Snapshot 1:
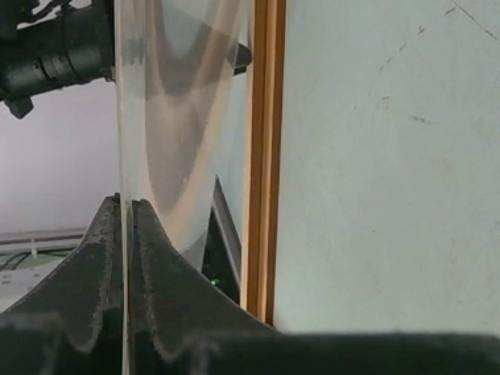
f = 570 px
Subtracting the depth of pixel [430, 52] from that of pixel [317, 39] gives 9.9 centimetres.
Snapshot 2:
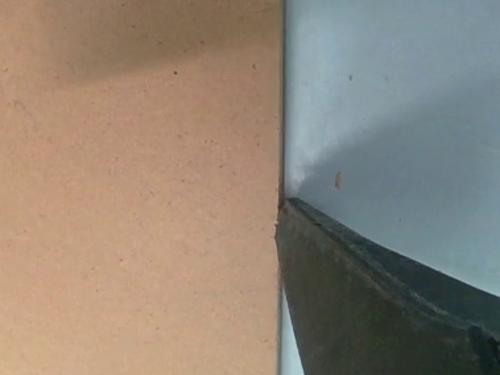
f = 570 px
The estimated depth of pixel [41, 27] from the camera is 15.6 centimetres.
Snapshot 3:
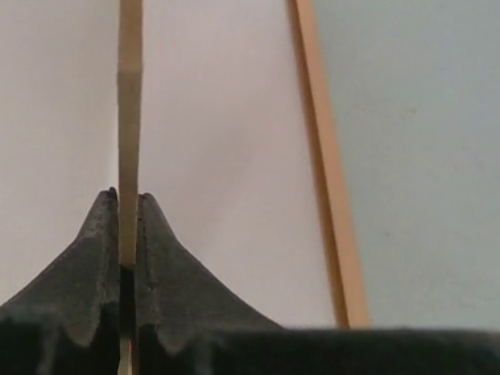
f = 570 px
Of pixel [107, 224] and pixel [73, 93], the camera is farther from pixel [73, 93].
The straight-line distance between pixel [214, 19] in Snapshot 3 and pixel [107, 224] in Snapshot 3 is 42.9 centimetres.
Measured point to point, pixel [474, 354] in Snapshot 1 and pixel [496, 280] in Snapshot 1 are 20.8 centimetres apart.
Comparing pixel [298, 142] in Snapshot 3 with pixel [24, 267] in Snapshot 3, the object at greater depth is pixel [298, 142] in Snapshot 3.
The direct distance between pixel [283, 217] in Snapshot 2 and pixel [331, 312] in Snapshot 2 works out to 3.8 centimetres.
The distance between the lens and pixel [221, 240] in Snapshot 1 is 57.6 centimetres.
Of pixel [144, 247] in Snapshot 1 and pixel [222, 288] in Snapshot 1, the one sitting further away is pixel [222, 288] in Snapshot 1.
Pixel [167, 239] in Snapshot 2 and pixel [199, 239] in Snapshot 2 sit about 1.2 centimetres from each other.
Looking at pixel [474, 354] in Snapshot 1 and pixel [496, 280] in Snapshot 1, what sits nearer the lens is pixel [474, 354] in Snapshot 1.
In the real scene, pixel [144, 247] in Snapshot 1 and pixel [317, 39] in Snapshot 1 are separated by 27.1 centimetres, point to point.
